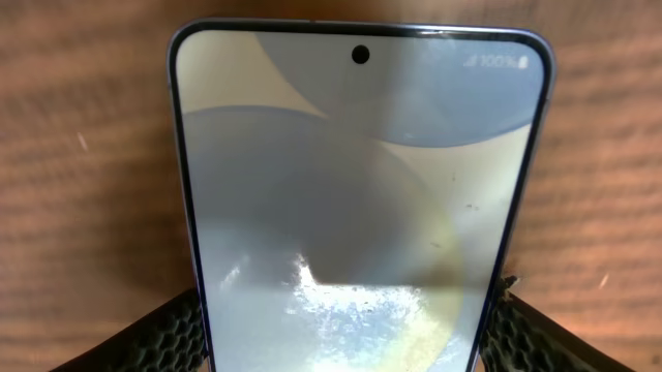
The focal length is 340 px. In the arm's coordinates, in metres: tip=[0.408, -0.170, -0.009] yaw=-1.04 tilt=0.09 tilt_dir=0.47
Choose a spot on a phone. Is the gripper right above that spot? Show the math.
Phone: at (357, 125)
Where the gripper would land: (328, 305)
Error right in the image ~ 0.005 m
Error up in the image ~ 0.054 m
Image right, in the arm's axes = (cos(yaw), sin(yaw)) = (cos(-1.04), sin(-1.04)) = (0.506, -0.862)
Image up, in the arm's axes = (-sin(yaw), cos(yaw)) = (0.862, 0.506)
Move = error right * image right + error up * image up = 0.005 * (0.506, -0.862) + 0.054 * (0.862, 0.506) = (0.049, 0.023) m
New position = tip + move = (0.408, -0.170) + (0.049, 0.023) = (0.457, -0.147) m
Distance to move = sqrt(0.049**2 + 0.023**2) = 0.054 m
Lined up (within 0.02 m)? 0.054 >= 0.02, so no
